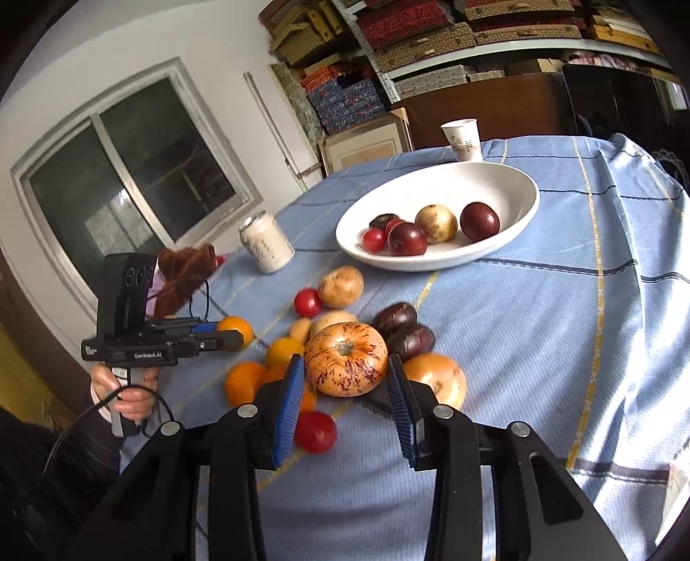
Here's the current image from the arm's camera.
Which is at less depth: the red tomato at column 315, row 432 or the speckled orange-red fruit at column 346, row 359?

the speckled orange-red fruit

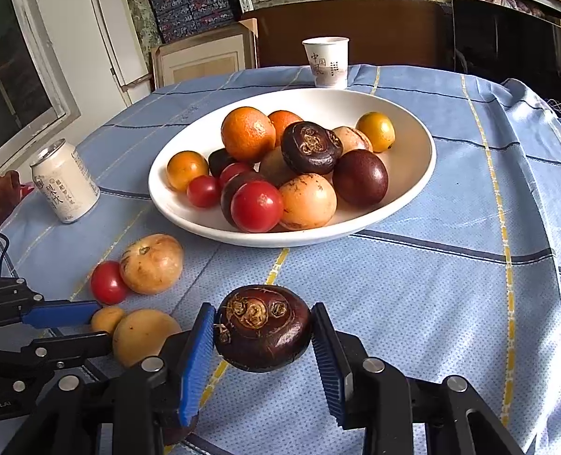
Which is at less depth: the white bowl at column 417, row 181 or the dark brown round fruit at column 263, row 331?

the dark brown round fruit

